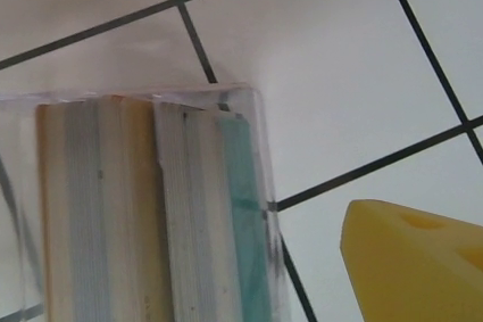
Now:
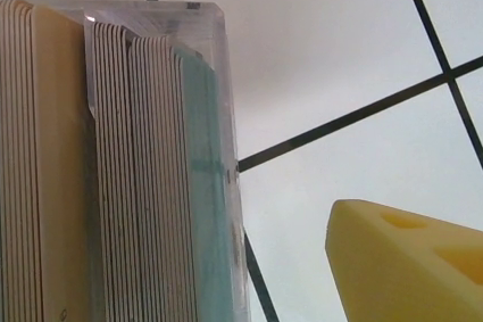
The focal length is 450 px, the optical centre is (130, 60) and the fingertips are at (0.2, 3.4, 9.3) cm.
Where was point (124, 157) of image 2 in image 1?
[184, 195]
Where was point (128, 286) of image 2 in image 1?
[189, 284]
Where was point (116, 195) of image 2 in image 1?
[179, 221]
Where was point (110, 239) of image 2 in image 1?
[176, 252]
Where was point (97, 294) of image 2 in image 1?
[168, 289]
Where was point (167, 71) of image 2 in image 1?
[213, 132]
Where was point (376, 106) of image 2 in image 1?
[402, 153]
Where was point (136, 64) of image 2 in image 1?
[191, 129]
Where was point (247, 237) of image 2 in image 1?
[291, 262]
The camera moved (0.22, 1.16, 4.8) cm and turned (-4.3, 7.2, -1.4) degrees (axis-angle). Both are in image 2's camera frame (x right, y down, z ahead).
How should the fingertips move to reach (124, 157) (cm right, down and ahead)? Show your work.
Same point in image 1: (184, 195)
Lens distortion: small
Corrected for the turn = (184, 195) rotated by (4.3, -7.2, 1.4) degrees = (124, 159)
Disparity in y = 159 - 157 = 2 px, too small to triangulate
Depth by eye ≈ 7.5 cm
Right of the camera = (x - centre x) · depth / focal length = (124 - 130) · 7.5 / 450 = -0.1 cm
Down from the camera = (y - centre y) · depth / focal length = (157 - 60) · 7.5 / 450 = 1.6 cm
Offset = (right, down, depth) - fingertips = (-0.1, 1.6, 7.5) - (0.2, 3.4, 9.3) = (-0.3, -1.8, -1.8) cm
Would the fingertips close on that exact spot? no
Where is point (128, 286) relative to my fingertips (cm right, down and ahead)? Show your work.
Same point in image 1: (189, 284)
Lens distortion: small
Corrected for the turn = (189, 284) rotated by (4.3, -7.2, 1.4) degrees = (126, 242)
Disparity in y = 242 - 286 = -44 px
Pixels from centre = 242 - 60 = 182 px
Depth = (focal length · move down - pixels from centre · move ahead) / disparity = (450 · 1.16 - 182 · 4.8) / (-44) = (522 - 873.6) / (-44) = -351.6 / (-44) = 8.0 cm
Right of the camera = (x - centre x) · depth / focal length = (128 - 130) · 8.0 / 450 = 0.0 cm
Down from the camera = (y - centre y) · depth / focal length = (286 - 60) · 8.0 / 450 = 4.0 cm
Offset = (right, down, depth) - fingertips = (0.0, 4.0, 8.0) - (0.2, 3.4, 9.3) = (-0.2, 0.6, -1.3) cm
Would the fingertips close on that exact spot? yes
